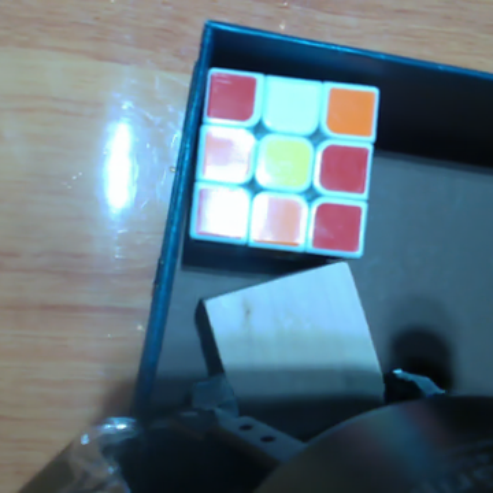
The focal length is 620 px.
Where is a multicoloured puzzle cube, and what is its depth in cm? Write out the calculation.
Pixel: (288, 162)
Opposite edges: (197, 153), (370, 172)
Size in the image = sqrt((370 - 197)^2 + (172 - 153)^2) = 174 px
Physical size ≈ 5.6 cm
Depth = focal length * physical size / size in the image = 620 * 5.6 / 174 = 20.0 cm
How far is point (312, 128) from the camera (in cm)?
20.0
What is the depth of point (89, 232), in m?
0.252
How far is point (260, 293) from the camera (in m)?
0.199
